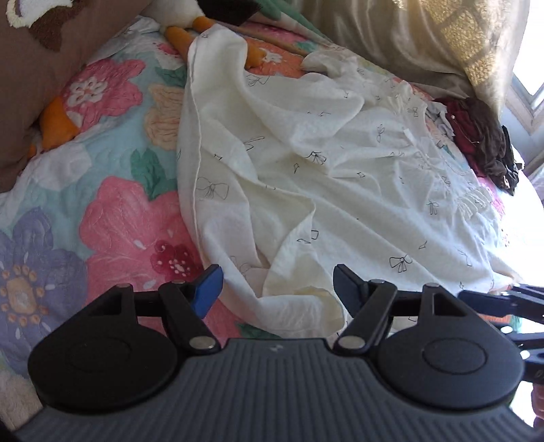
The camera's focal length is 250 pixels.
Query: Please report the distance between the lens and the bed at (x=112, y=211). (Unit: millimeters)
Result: 155 millimeters
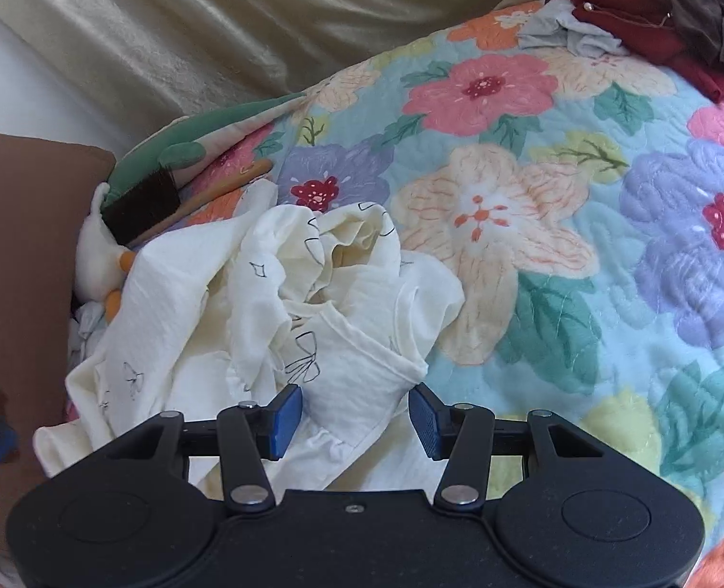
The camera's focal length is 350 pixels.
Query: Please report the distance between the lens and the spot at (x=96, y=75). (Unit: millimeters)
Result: 554 millimeters
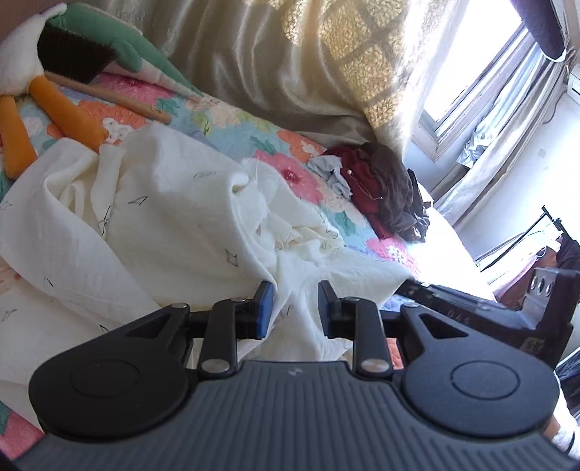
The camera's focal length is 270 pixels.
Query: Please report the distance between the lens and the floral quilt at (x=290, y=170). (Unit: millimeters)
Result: 551 millimeters
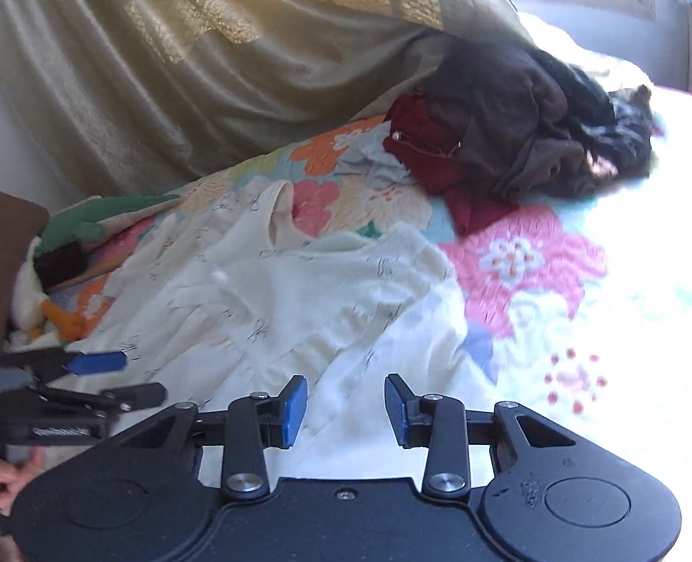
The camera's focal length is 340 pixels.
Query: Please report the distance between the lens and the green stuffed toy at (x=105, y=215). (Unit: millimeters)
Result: 508 millimeters
